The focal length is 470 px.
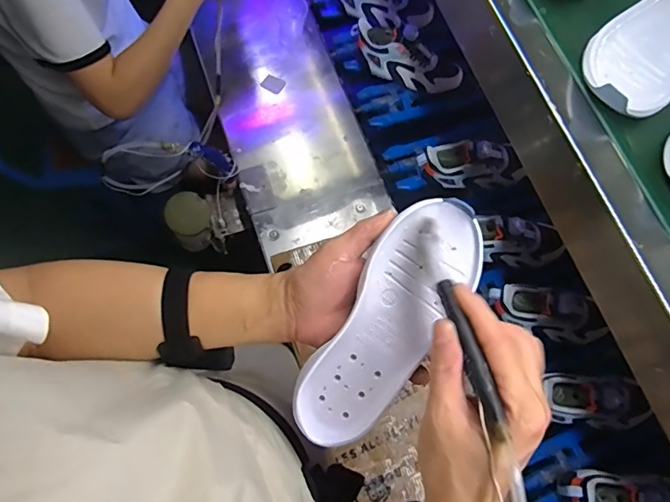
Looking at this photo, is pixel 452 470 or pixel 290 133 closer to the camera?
pixel 452 470

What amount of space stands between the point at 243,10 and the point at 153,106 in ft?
0.83

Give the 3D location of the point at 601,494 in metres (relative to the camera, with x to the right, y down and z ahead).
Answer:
(0.351, 0.320, 0.604)

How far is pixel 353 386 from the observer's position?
0.38 metres

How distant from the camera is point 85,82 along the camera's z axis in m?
0.68

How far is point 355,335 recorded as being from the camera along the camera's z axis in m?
0.38

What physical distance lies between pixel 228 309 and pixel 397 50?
24.27 inches

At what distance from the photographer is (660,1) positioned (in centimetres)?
42.0

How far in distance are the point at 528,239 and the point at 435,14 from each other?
18.13 inches

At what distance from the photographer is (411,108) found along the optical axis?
0.86 metres

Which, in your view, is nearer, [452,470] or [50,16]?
[452,470]

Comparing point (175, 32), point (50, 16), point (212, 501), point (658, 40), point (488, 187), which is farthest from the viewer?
point (488, 187)

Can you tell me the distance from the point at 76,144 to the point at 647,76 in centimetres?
90.7

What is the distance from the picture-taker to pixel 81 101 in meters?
0.82

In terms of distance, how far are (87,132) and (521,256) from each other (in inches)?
31.69

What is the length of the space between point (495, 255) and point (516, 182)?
151 millimetres

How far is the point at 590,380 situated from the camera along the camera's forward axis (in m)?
0.67

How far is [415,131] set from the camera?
0.85 m

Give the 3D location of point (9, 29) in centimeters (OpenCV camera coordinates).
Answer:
(-43.9, -29.9, 63.7)

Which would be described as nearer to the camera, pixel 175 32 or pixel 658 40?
pixel 658 40

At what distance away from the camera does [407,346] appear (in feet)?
1.22

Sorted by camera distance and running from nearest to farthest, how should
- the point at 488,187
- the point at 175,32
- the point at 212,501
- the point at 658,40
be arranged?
the point at 212,501
the point at 658,40
the point at 175,32
the point at 488,187

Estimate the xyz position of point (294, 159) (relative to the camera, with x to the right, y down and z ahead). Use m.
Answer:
(-0.069, -0.157, 0.798)
